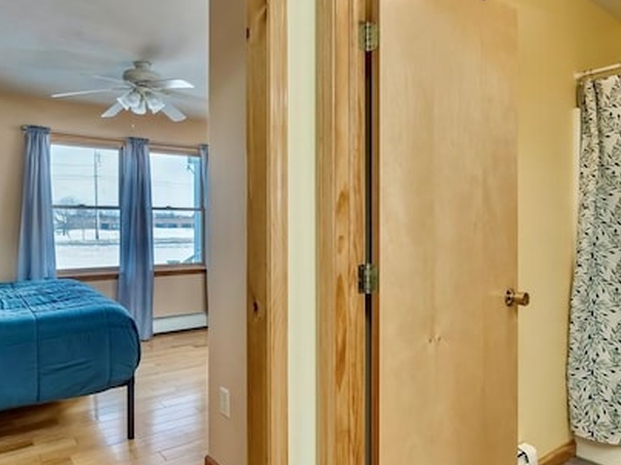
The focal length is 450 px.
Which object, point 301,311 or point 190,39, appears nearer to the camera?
point 301,311

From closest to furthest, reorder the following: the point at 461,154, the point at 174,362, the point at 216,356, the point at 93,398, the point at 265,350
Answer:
the point at 265,350
the point at 461,154
the point at 216,356
the point at 93,398
the point at 174,362

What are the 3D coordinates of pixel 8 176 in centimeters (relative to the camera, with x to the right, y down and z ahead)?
(-290, -54, 401)

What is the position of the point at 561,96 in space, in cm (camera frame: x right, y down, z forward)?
(126, -70, 243)

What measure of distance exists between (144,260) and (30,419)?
2158mm

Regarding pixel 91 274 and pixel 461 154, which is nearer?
pixel 461 154

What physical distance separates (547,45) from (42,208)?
418 cm

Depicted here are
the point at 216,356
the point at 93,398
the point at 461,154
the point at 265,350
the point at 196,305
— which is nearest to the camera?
the point at 265,350

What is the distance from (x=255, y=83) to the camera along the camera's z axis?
1297 mm

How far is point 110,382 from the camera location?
2460 millimetres

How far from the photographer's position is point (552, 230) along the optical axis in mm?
2389

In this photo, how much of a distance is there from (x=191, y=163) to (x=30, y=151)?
5.76ft

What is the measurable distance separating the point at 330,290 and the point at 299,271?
11 cm

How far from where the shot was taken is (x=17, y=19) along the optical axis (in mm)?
2496

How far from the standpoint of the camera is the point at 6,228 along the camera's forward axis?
4.02 metres

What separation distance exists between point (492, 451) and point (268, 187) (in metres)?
1.32

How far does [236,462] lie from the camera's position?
200 centimetres

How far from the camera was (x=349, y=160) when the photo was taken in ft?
4.33

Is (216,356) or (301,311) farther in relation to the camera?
(216,356)

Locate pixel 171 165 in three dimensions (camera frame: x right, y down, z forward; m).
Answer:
(-1.64, -0.78, 5.09)

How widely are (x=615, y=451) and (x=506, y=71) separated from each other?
1973 millimetres

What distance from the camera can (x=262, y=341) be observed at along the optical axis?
50.8 inches

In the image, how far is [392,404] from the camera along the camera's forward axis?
140cm
